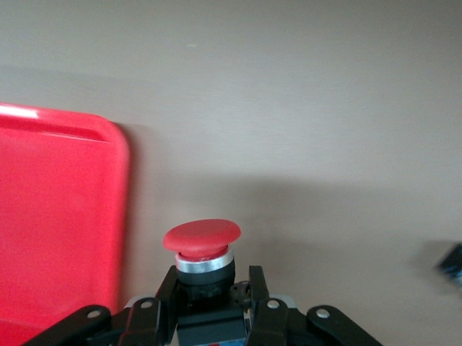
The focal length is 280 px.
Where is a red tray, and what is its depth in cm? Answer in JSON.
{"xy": [65, 158], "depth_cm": 29.3}
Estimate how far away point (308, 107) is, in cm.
26.5
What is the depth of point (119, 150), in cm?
26.4
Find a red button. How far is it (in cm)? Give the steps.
Pixel: (199, 239)
Endpoints: (164, 245), (239, 233)
Size in the image = √((239 - 164)² + (245 - 233)²) = 76 px
True size ≈ 3.8 cm
Distance from the camera = focal length × true size / size in the image = 280 × 3.8 / 76 = 14.0 cm
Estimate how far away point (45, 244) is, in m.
0.30
